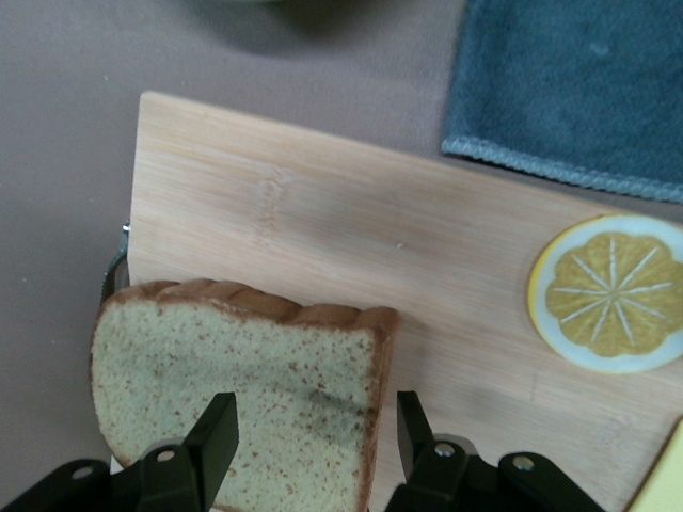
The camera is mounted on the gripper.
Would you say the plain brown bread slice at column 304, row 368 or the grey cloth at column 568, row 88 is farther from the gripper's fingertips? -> The grey cloth.
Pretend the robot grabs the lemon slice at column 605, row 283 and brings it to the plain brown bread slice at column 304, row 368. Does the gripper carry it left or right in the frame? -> Left.
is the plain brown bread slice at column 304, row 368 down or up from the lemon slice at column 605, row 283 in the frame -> Down.
